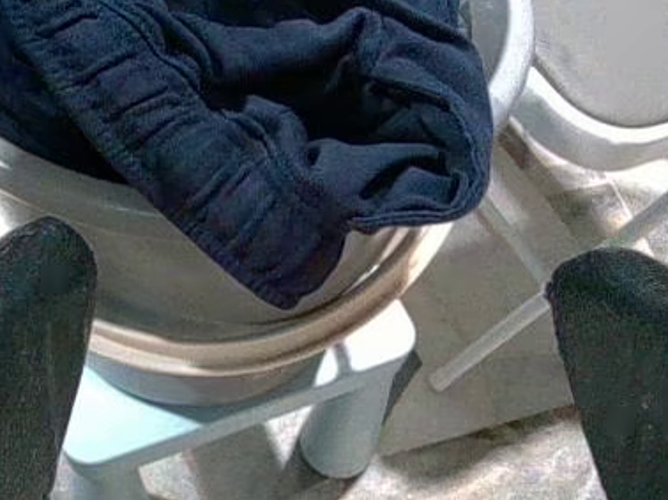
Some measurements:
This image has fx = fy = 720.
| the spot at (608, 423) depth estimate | 93 mm |
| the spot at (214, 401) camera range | 556 mm |
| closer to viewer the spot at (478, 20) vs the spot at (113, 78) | the spot at (113, 78) |
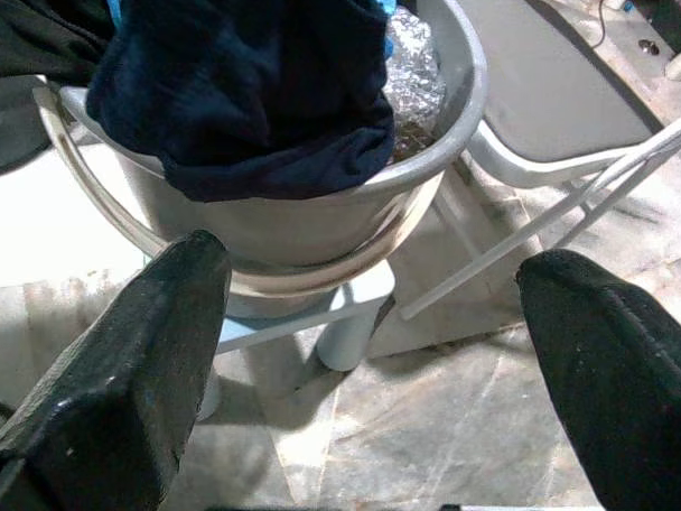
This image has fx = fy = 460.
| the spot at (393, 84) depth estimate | 372 mm |
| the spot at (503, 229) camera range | 1103 mm |
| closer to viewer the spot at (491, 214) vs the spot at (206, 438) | the spot at (206, 438) |
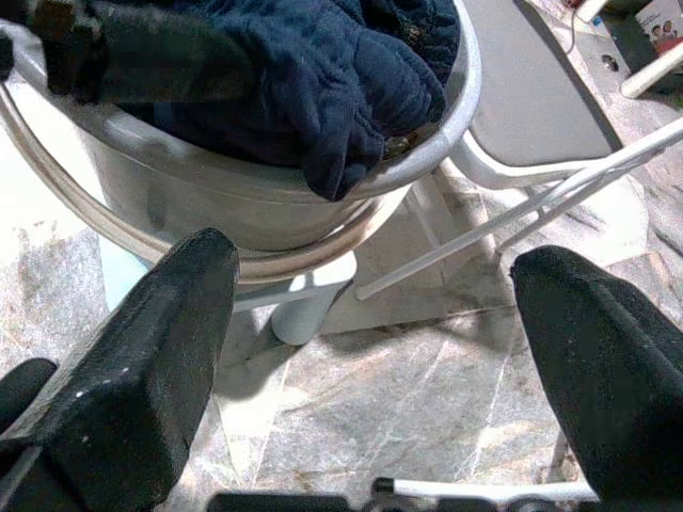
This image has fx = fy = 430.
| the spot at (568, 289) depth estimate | 83 mm |
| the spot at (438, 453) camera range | 839 mm |
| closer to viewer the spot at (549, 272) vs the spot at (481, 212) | the spot at (549, 272) |
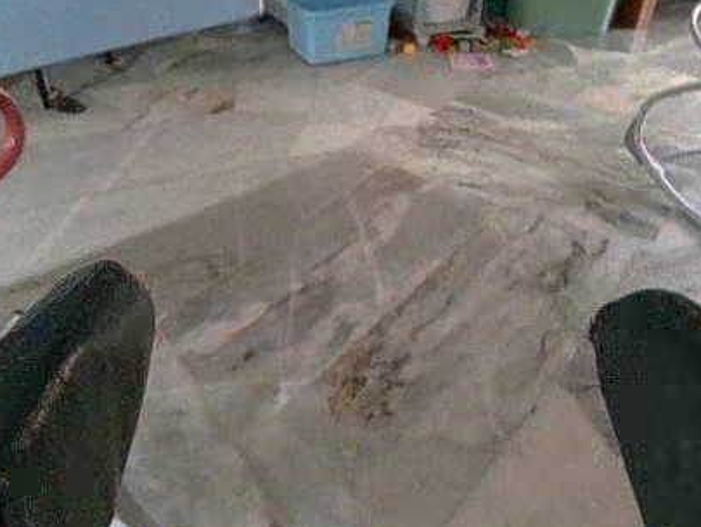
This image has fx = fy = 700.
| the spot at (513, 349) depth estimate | 1218 mm |
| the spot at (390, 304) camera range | 1305 mm |
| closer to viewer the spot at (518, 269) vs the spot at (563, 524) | the spot at (563, 524) |
